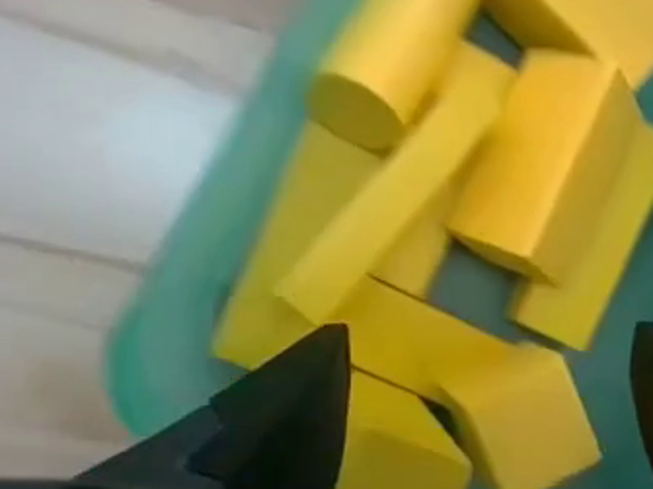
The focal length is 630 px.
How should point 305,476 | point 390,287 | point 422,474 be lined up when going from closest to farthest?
point 305,476
point 422,474
point 390,287

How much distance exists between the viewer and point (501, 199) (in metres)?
0.169

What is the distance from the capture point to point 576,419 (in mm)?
163

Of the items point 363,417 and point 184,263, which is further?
point 184,263

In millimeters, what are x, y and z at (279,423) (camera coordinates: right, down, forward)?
(-5, 20, 73)

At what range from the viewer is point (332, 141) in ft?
0.606

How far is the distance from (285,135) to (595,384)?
0.129 meters

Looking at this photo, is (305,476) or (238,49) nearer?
(305,476)

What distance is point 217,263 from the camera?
19.9cm

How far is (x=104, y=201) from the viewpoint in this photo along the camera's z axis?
7.79 inches

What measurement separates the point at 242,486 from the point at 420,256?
12.6 cm

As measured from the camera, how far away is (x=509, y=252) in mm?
166

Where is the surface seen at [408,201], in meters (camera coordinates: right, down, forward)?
(0.022, -0.012, 0.169)

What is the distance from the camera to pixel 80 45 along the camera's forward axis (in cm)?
19.8

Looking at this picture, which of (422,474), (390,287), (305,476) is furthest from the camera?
(390,287)

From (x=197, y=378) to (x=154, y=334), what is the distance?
0.73 inches

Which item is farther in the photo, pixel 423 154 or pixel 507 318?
pixel 507 318

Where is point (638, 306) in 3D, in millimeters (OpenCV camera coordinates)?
(102, 21, 195)

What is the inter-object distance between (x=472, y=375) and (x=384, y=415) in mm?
27

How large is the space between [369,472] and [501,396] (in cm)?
3.9

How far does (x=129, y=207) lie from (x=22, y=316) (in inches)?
1.69

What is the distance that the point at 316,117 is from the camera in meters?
0.181

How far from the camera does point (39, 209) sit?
0.197 m
